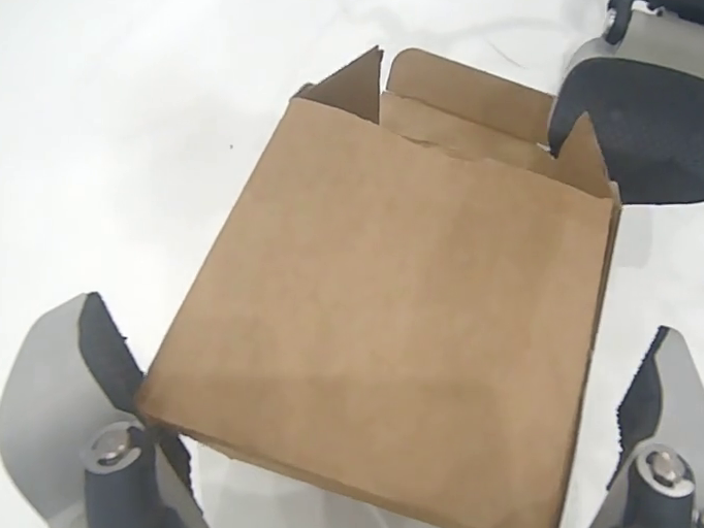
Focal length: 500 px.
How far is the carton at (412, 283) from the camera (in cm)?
10.3
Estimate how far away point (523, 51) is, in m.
0.247
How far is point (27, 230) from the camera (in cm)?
18.7
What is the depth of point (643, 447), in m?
0.085
